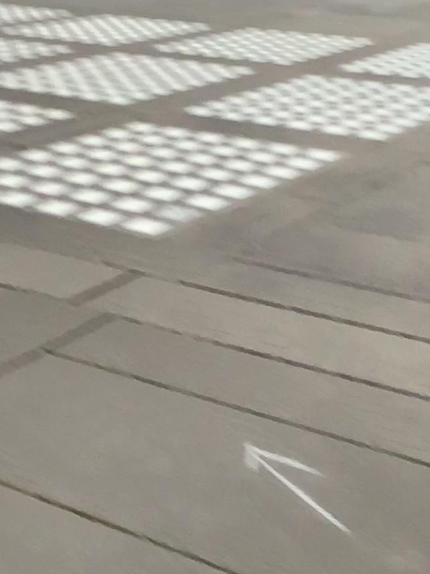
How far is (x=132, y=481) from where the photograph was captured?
2812 millimetres

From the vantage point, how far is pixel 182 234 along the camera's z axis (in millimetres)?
4625

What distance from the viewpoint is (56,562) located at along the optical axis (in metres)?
2.46

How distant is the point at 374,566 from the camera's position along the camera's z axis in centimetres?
247

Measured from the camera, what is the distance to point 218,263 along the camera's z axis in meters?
4.35

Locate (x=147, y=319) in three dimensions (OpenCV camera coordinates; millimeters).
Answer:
(-241, 117, 3839)

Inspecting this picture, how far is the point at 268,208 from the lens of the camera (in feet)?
16.3

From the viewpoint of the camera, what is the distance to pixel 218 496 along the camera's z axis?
2.76 m

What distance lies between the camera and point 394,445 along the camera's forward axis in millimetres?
3071

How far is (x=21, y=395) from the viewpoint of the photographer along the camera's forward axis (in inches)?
129
